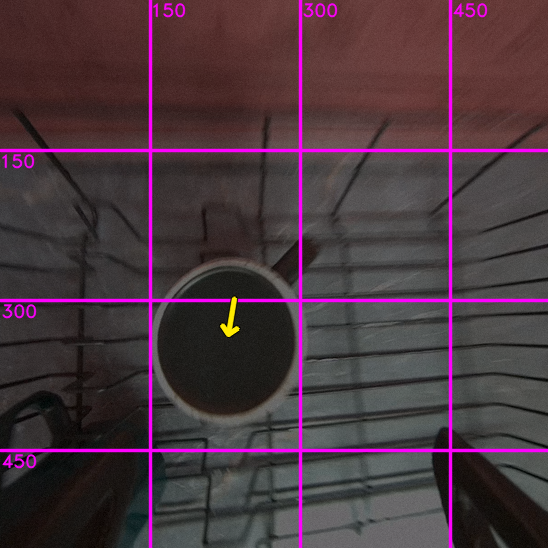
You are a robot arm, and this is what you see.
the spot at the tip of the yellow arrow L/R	Left
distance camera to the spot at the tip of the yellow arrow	17 cm
